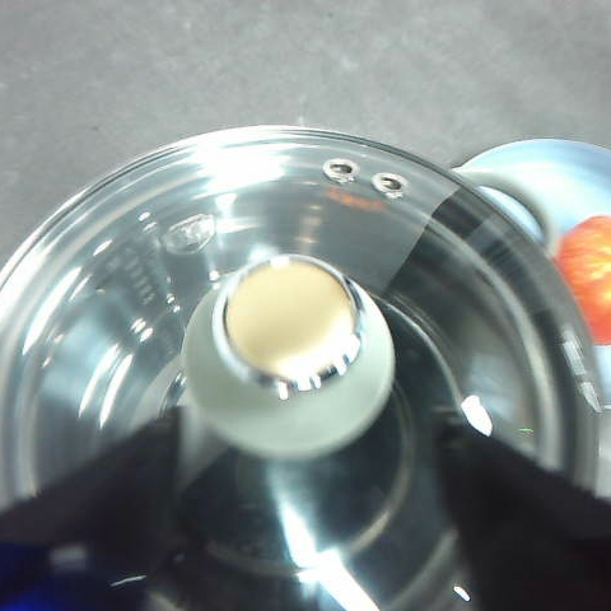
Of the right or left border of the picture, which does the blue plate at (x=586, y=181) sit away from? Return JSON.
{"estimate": "left"}
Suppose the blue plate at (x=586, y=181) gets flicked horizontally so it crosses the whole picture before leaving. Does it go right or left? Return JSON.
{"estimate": "left"}
